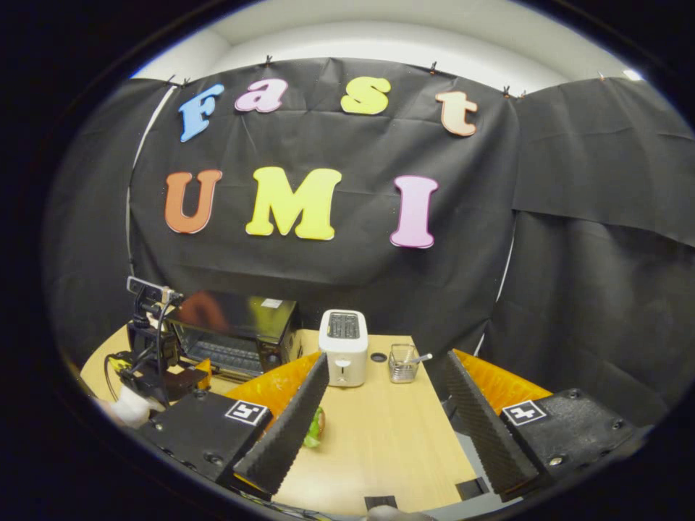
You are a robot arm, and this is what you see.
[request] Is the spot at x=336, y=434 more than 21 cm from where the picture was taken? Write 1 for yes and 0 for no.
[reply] 1
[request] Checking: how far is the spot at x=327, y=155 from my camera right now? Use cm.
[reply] 82.2 cm
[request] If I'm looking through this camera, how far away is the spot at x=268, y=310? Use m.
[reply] 0.599 m
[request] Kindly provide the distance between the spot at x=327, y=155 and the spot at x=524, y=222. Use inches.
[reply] 33.4 in
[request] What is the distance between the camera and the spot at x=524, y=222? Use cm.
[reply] 73.1 cm
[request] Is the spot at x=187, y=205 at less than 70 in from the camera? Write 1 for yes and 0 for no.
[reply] 1
